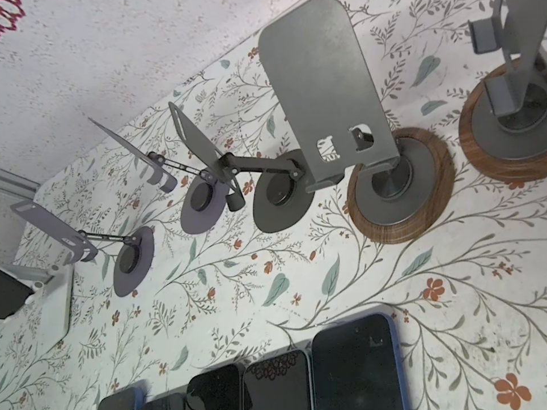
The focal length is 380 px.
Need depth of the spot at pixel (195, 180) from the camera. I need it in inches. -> 20.4 in
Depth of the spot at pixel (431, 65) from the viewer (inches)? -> 12.5 in
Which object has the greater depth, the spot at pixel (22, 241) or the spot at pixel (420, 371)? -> the spot at pixel (22, 241)
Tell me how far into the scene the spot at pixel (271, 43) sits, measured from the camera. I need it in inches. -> 9.8 in
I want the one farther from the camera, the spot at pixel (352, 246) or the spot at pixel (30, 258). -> the spot at pixel (30, 258)
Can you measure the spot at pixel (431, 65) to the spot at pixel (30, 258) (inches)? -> 30.1 in
